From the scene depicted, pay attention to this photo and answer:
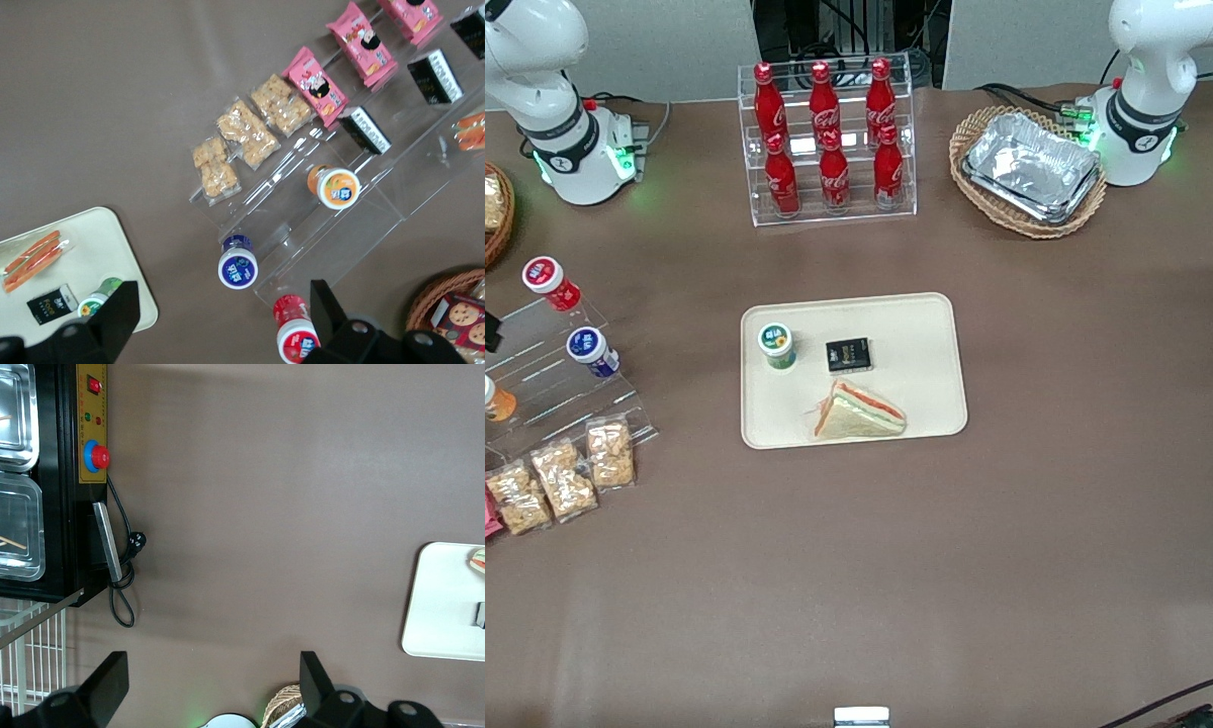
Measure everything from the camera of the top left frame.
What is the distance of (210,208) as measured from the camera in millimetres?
564

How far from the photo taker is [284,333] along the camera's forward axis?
1.168ft

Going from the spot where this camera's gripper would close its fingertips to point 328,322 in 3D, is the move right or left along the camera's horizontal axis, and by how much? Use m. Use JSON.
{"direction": "right", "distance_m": 0.040}

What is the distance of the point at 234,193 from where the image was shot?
0.509 m

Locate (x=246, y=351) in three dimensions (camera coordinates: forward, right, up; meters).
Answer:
(0.610, 0.000, -0.356)

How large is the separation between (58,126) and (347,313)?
2.222ft

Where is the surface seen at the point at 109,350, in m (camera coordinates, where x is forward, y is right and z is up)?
(0.108, -0.051, -0.063)

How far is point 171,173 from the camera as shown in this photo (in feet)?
1.818

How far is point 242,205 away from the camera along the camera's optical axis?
1.840 feet

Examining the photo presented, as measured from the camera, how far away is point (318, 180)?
1.307 feet

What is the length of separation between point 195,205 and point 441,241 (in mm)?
495

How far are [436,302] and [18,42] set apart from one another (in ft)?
2.944

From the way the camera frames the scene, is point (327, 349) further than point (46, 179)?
No

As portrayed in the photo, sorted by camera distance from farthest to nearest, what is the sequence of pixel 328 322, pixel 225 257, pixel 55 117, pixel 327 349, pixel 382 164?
pixel 55 117 → pixel 382 164 → pixel 225 257 → pixel 328 322 → pixel 327 349

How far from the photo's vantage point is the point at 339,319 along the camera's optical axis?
0.103 metres

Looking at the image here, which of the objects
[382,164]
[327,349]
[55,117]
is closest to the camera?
[327,349]

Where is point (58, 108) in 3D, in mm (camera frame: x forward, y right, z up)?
(535, -346, 136)

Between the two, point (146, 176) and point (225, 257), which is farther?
point (146, 176)

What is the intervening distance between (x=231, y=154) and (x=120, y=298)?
424 millimetres

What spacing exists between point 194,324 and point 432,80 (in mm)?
603

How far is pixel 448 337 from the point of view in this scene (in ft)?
1.697

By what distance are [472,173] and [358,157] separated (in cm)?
23.3

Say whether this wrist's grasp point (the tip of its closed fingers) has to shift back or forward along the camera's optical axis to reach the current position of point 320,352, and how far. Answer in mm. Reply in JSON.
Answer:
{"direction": "back", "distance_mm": 78}

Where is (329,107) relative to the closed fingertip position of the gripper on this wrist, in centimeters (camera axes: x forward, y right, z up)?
(32.0, 14.6, 17.6)

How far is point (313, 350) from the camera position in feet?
0.257

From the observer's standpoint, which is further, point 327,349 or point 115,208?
point 115,208

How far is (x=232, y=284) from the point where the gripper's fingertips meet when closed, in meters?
0.266
